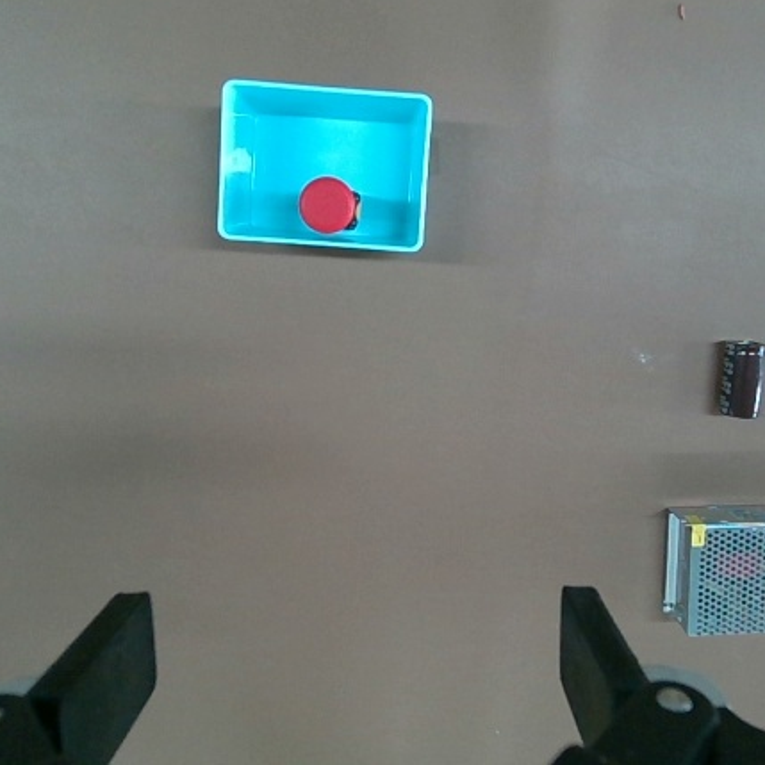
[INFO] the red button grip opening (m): 0.038
